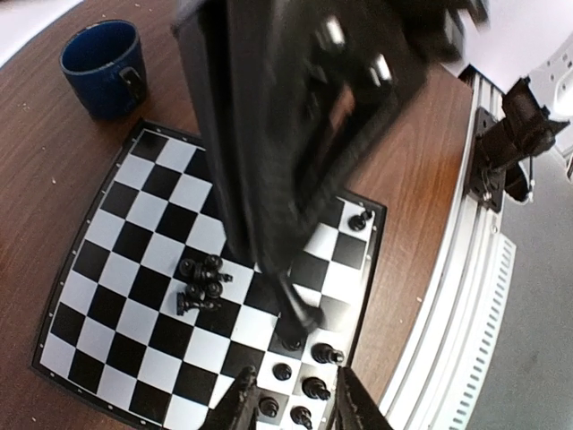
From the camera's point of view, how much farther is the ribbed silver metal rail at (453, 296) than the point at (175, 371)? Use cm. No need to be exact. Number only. 9
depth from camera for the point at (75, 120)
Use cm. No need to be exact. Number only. 28
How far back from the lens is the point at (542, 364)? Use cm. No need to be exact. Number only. 30
